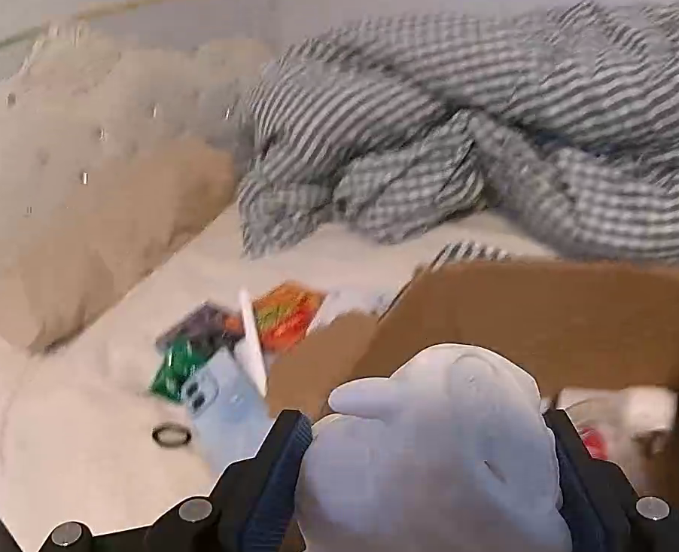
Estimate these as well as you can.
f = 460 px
Depth-wise, which is further back, the open cardboard box at (598, 328) or the pale plush at (432, 464)?
the open cardboard box
distance from camera to pixel (53, 192)? Round it.
96 cm
Roughly how much farther back than pixel (55, 401) is pixel (54, 88)? Round it.
43 cm
What's the distance from my viewpoint to pixel (609, 282)? Round it.
29 cm
Is the gap between the camera and pixel (133, 369) smaller than 80 cm? (Y/N)
Y
